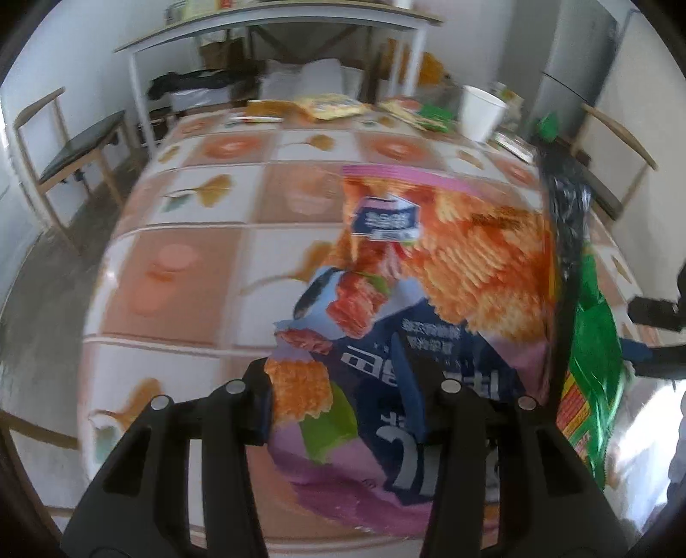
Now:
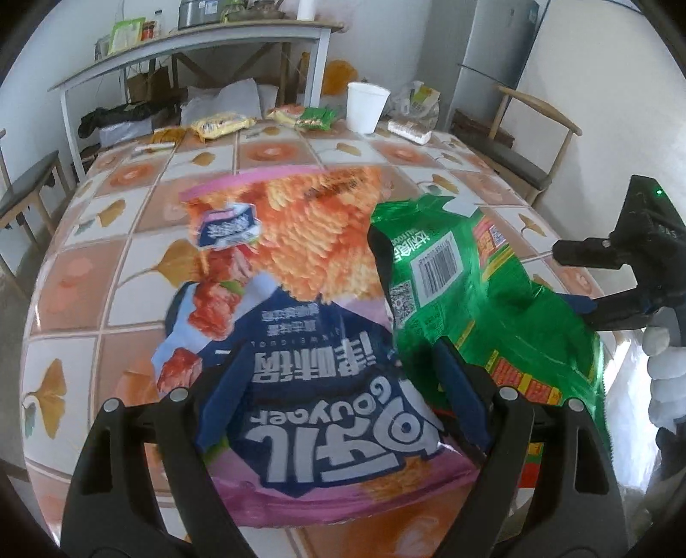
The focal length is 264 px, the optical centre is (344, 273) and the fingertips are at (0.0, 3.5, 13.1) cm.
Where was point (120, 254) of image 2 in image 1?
[236, 247]
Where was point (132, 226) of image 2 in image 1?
[247, 213]
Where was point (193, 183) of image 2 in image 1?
[317, 170]
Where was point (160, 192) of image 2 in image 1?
[276, 173]
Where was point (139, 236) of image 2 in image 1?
[261, 227]
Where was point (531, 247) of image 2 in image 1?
[621, 294]
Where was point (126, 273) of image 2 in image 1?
[250, 275]
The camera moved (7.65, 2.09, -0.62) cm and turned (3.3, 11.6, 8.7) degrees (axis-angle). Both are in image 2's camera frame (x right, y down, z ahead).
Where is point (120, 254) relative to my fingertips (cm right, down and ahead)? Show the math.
Same point in image 1: (236, 247)
Lens distortion: too large to triangulate
Depth by eye ≈ 15.6 cm
Right of the camera ≈ -18.3 cm
Down from the camera ≈ -1.5 cm
Offset = (right, down, depth) - fingertips = (-18.3, -1.5, 15.6) - (0.0, 3.5, 13.1) = (-18.3, -5.0, 2.5) cm
Between the fingers? no
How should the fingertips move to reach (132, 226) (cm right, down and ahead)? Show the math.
Same point in image 1: (247, 213)
Lens distortion: too large to triangulate
Depth by eye ≈ 18.0 cm
Right of the camera ≈ -19.5 cm
Down from the camera ≈ -4.2 cm
Offset = (right, down, depth) - fingertips = (-19.5, -4.2, 18.0) - (0.0, 3.5, 13.1) = (-19.5, -7.7, 4.9) cm
Between the fingers? no
